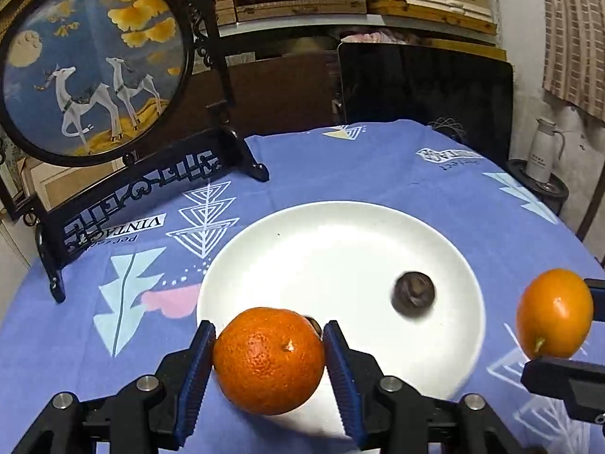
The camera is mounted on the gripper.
1. To be at the small orange fruit at (268, 352), must the white plate at (331, 259) go farther from the camera or closer to it?
closer
2. Is the gripper opening of 20 mm too narrow to fit around the small orange fruit at (268, 352)? (Y/N)
Y
3. In this photo, which way must the small orange fruit at (268, 352) travel vertically to reach the white plate at (331, 259): up or down?
up
